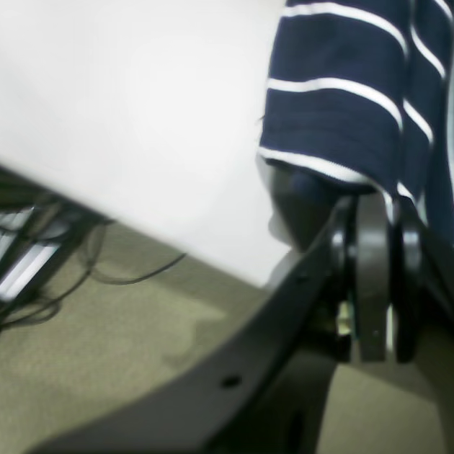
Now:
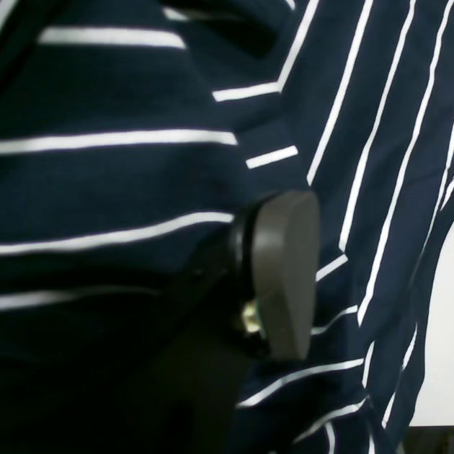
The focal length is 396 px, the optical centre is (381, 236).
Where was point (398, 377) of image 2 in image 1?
out of view
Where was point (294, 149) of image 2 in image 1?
moved
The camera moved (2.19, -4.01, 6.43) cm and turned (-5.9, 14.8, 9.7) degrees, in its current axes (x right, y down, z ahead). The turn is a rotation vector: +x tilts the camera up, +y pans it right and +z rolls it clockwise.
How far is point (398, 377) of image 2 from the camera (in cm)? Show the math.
Same point in image 1: out of view, so can't triangulate
Depth ~ 22.8 cm
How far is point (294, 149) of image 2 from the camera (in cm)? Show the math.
Same point in image 1: it moved, so can't triangulate
Depth ~ 16.5 cm
